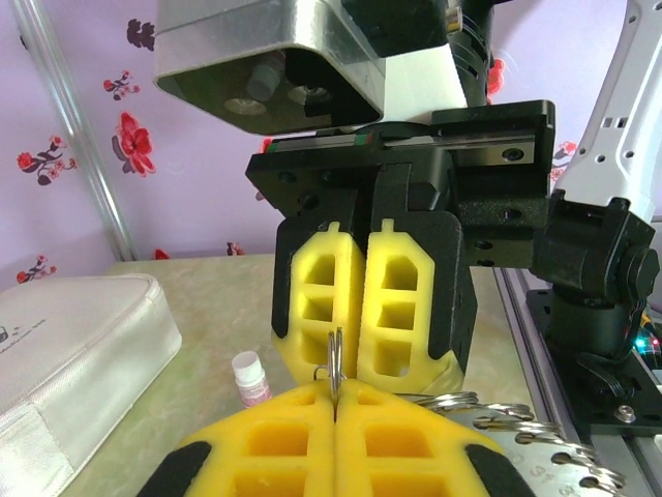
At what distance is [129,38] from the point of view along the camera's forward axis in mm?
680

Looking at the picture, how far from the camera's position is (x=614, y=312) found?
13.10 inches

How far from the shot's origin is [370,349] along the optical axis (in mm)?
115

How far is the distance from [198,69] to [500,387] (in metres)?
0.37

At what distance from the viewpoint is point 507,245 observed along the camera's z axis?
147 millimetres

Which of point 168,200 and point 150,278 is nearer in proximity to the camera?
point 150,278

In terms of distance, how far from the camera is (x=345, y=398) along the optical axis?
0.08m

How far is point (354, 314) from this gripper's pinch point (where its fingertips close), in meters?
0.03

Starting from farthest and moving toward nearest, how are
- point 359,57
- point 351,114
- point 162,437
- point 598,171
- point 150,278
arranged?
1. point 150,278
2. point 162,437
3. point 598,171
4. point 351,114
5. point 359,57

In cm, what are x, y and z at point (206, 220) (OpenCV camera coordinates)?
(-24.6, -5.5, 80.0)

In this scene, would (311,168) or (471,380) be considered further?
(471,380)

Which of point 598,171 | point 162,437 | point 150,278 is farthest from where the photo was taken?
point 150,278

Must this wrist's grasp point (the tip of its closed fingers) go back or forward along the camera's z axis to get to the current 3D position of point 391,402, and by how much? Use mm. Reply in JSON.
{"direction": "back", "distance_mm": 17}

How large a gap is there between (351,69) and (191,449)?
3.07 inches

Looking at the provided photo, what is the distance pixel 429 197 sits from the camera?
11.4 cm

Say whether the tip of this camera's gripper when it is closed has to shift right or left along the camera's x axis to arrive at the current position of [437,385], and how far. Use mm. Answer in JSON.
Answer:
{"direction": "right", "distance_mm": 27}

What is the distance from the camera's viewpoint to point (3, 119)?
0.64m

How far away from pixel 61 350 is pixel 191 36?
1.282ft

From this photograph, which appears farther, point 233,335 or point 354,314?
point 233,335

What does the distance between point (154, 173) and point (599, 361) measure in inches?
29.76

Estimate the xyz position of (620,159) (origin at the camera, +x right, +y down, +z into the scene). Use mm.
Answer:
(220, -67, 307)

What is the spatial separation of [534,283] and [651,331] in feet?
0.44

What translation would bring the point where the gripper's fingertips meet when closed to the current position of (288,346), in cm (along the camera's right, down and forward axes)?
(-1.4, 0.0, 3.0)

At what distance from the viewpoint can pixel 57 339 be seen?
0.39 meters

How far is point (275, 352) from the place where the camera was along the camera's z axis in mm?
469

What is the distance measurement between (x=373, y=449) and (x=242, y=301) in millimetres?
539

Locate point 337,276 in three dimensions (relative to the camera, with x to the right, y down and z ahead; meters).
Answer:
(0.002, 0.009, 0.122)
